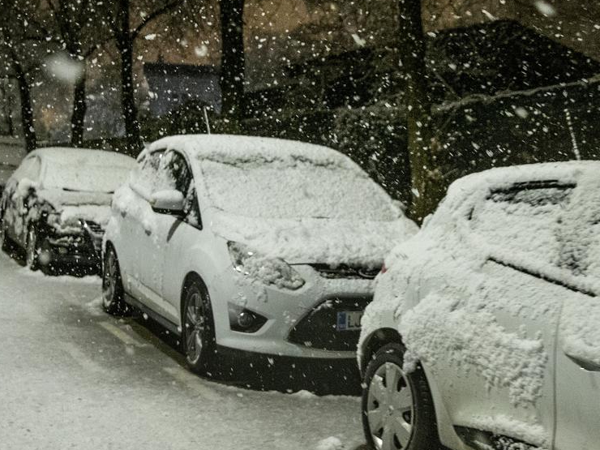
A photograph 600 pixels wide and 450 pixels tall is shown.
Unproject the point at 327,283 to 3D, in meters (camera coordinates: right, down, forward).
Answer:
(0.20, 0.42, 6.39)

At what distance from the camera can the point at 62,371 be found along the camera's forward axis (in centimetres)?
690

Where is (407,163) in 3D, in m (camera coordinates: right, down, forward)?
(1.78, -1.02, 14.67)

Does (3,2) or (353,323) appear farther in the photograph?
(3,2)

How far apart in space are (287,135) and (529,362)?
15427mm

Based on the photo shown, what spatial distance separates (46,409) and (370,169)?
1009cm

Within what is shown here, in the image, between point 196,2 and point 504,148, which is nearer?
point 504,148

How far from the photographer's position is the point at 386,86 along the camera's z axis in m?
17.7

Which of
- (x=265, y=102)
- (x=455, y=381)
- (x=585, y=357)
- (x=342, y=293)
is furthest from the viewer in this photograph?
(x=265, y=102)

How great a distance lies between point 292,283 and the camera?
6.38 metres

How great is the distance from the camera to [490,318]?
412 cm

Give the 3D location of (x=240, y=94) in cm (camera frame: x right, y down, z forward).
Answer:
(-123, -271, 1851)

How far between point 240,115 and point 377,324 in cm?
1378

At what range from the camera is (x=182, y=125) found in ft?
83.9

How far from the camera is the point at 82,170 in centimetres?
1293

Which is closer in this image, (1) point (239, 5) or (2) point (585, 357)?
(2) point (585, 357)

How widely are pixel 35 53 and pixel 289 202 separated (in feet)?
99.7

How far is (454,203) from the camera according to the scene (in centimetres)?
492

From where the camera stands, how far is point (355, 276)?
650 centimetres

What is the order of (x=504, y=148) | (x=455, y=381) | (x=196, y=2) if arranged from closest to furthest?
(x=455, y=381)
(x=504, y=148)
(x=196, y=2)

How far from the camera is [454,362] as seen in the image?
4.32 m

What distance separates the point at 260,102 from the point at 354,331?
30.6 m

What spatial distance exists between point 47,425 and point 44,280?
6399mm
